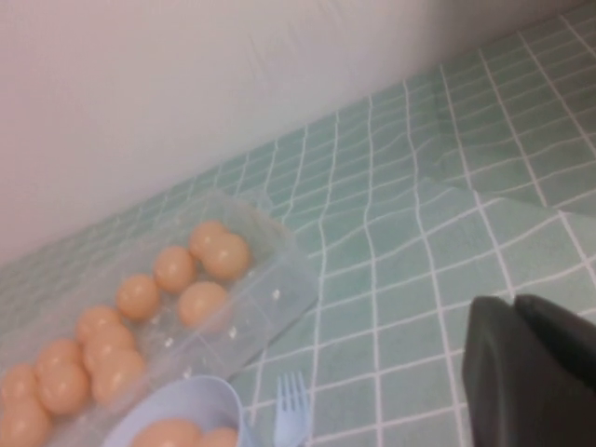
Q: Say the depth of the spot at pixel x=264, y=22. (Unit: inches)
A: Around 29.0 inches.
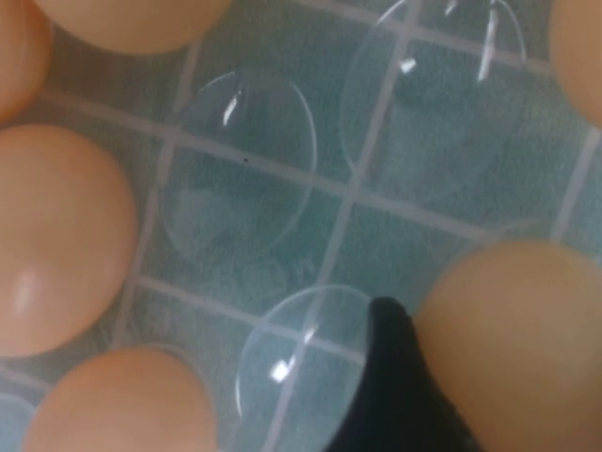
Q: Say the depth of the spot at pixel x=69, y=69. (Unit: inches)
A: Around 5.7 inches.
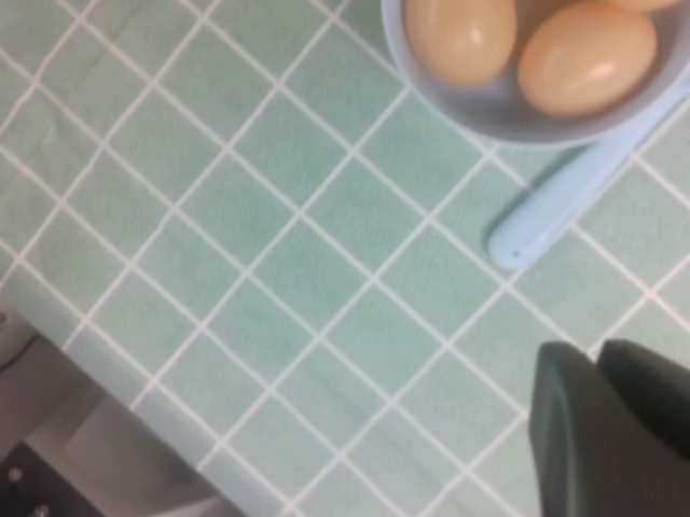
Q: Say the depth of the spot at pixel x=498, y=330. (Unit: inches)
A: Around 12.1 inches.
